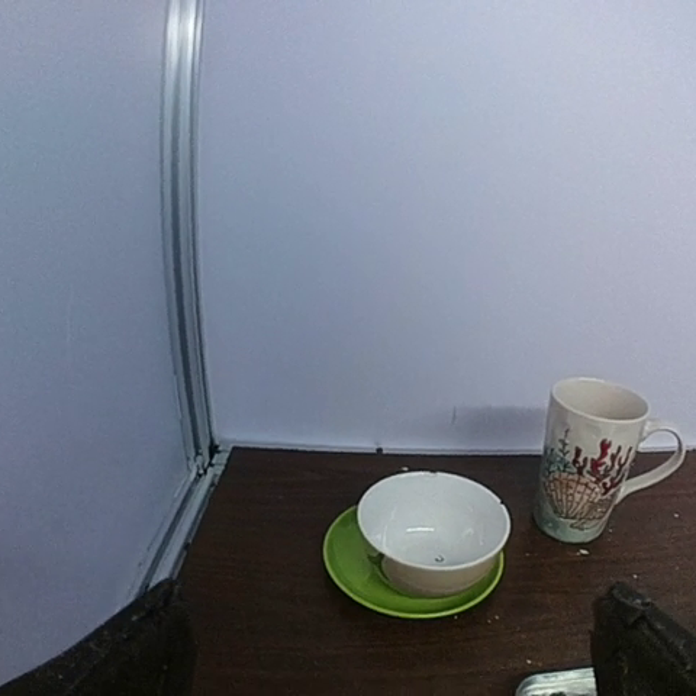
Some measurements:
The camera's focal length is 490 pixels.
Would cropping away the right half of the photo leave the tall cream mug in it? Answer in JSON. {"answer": "no"}
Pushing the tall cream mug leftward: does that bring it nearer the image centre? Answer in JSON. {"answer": "yes"}
